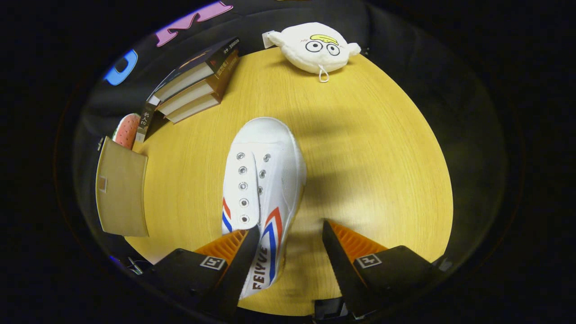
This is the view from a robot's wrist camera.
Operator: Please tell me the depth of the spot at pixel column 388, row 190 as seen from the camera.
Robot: 150 millimeters
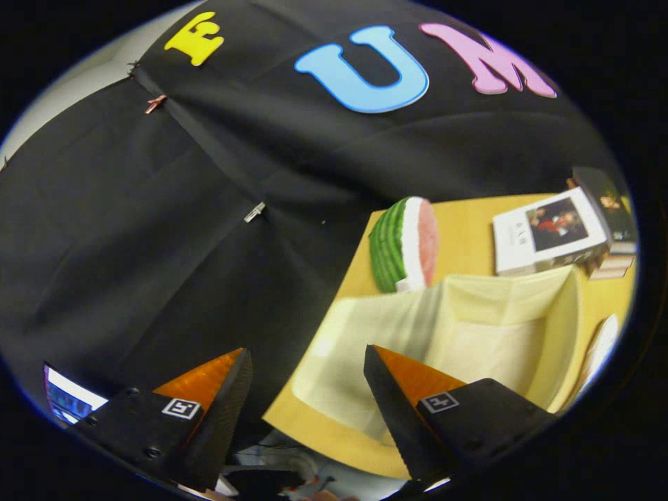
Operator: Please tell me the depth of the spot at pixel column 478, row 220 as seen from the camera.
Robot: 536 millimeters
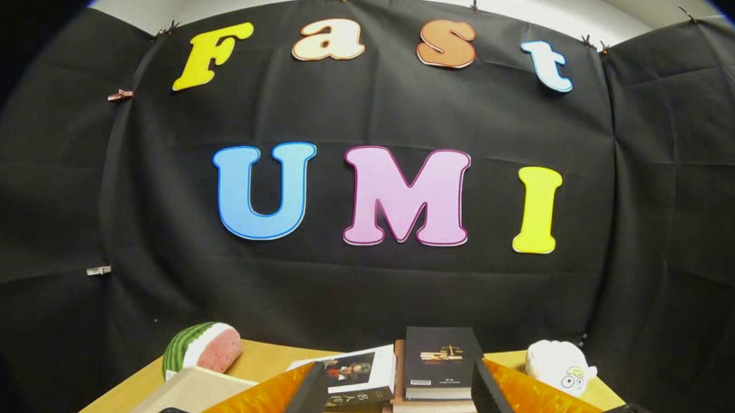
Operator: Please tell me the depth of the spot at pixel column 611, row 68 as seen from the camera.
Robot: 850 millimeters
